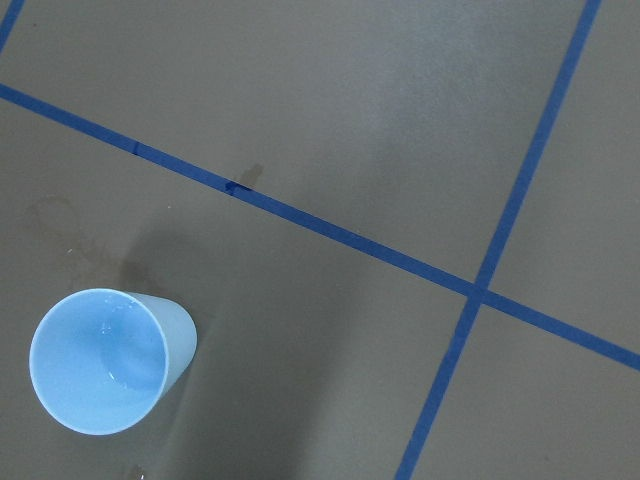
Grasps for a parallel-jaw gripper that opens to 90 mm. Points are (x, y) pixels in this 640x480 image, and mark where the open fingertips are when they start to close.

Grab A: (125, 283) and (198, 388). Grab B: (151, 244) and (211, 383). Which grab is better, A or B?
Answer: A

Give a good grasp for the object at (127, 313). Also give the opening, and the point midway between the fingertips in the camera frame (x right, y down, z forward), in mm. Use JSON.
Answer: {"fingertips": [[138, 277], [180, 399]], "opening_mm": 90, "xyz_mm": [-113, 70, 324]}

